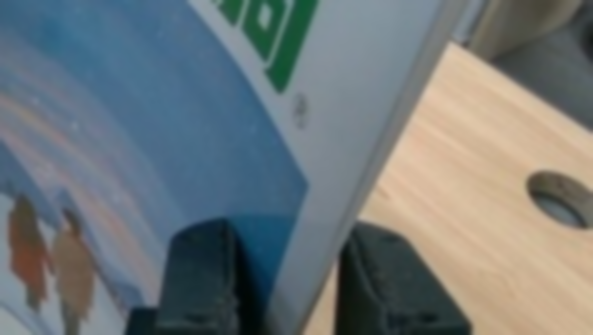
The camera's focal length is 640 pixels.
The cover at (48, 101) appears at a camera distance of 14 centimeters.
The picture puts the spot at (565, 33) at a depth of 202 centimeters.
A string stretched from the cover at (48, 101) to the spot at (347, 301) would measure 8 centimeters.
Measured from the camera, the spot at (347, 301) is 9 centimeters away.
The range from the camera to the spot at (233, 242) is 9 centimeters.
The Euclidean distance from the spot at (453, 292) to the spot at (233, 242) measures 26 centimeters.
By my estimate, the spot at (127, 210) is 14 centimeters from the camera.
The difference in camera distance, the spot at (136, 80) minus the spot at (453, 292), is -22 centimeters.
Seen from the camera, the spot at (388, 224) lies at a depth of 35 centimeters.
